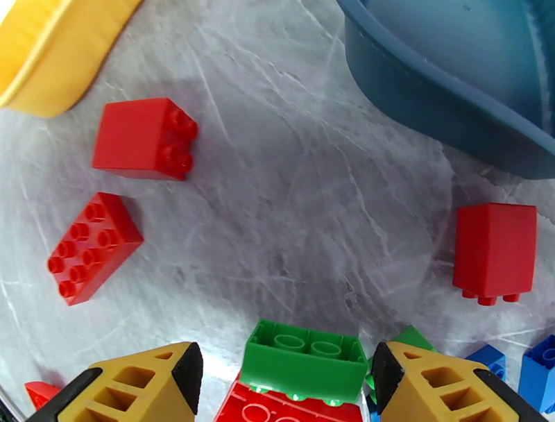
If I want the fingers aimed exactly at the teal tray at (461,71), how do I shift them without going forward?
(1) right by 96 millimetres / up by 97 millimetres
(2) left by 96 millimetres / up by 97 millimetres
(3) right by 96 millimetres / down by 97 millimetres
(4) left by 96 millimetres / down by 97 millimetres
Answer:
(1)
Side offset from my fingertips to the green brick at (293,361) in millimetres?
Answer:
Right by 1 millimetre.
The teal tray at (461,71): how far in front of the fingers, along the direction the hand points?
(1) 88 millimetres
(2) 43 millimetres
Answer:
(1)
